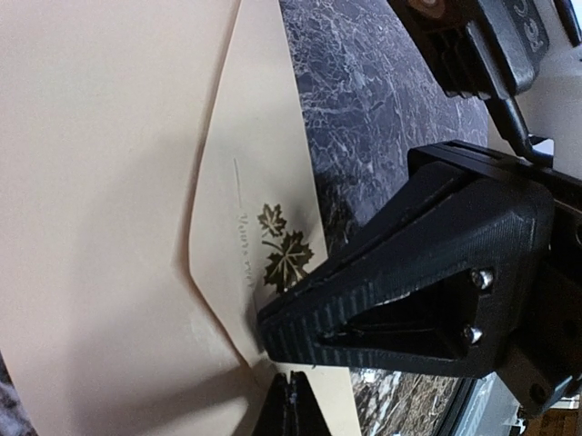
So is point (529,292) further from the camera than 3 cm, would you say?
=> Yep.
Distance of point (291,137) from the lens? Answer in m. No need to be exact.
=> It's 0.11 m away.
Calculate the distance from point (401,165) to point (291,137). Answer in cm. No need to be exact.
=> About 9 cm apart.
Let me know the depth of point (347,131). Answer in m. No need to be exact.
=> Around 0.14 m.
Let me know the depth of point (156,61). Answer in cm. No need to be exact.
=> About 8 cm.
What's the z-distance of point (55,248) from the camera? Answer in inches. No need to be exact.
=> Its depth is about 2 in.
